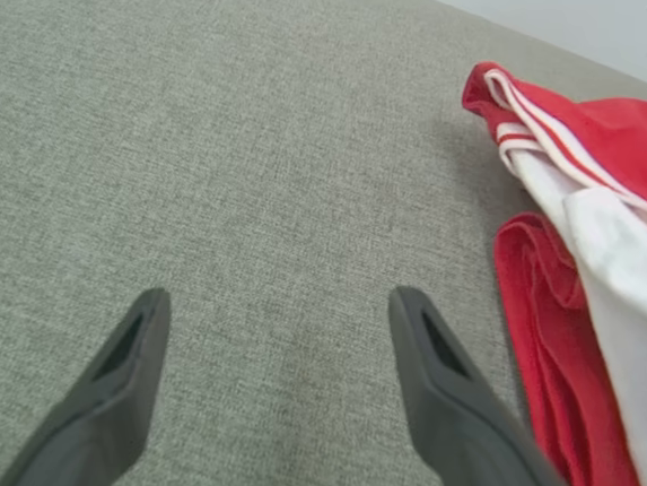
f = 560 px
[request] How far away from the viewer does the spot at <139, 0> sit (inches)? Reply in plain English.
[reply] The range from the camera to the spot at <139, 0> is 9.7 in.
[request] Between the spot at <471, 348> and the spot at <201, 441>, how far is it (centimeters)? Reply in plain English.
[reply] The actual distance between the spot at <201, 441> and the spot at <471, 348> is close to 8.4 cm.
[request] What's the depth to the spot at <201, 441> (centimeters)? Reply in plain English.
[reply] Relative to the camera, the spot at <201, 441> sits at a depth of 13.0 cm.
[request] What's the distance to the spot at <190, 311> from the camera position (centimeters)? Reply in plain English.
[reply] The camera is separated from the spot at <190, 311> by 14.9 cm.
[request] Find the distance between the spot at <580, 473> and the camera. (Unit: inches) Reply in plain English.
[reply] The camera sees the spot at <580, 473> at a depth of 5.9 in.
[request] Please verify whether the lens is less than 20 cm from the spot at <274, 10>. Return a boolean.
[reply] false
